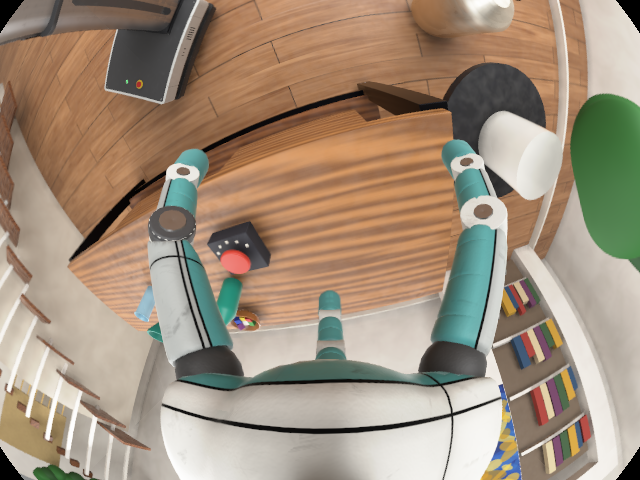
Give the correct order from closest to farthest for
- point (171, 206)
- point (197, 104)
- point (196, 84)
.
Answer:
point (171, 206) < point (196, 84) < point (197, 104)

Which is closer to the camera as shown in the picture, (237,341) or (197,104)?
(197,104)

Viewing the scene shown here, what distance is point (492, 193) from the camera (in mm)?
67

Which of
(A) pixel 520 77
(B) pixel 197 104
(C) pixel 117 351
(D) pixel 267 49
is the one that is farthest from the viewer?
(C) pixel 117 351

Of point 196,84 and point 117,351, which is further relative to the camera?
point 117,351

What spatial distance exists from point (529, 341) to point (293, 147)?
7.247 feet

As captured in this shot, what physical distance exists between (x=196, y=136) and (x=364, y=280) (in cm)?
127.4

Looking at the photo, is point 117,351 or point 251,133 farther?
point 117,351

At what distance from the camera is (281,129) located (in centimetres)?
97.3

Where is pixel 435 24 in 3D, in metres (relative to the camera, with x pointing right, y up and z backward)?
(0.537, 1.002, -0.630)

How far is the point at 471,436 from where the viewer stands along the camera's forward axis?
25 mm

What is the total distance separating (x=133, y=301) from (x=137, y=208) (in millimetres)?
557

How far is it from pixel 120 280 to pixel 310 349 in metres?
2.093

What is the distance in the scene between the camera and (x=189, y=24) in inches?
22.57

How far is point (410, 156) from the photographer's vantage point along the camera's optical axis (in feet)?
1.397

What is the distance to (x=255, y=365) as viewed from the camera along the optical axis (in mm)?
2375

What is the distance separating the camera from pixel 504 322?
4.931ft

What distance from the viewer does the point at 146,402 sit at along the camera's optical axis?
7.073ft

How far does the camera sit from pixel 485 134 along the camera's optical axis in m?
0.575

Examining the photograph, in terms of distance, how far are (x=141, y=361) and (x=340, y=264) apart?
123.87 inches

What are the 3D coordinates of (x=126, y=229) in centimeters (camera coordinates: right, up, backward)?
(-60.3, 3.3, -53.7)

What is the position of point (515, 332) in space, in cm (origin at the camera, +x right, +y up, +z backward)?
(172.4, -81.6, -138.8)

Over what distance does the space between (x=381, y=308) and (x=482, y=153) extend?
198.3cm
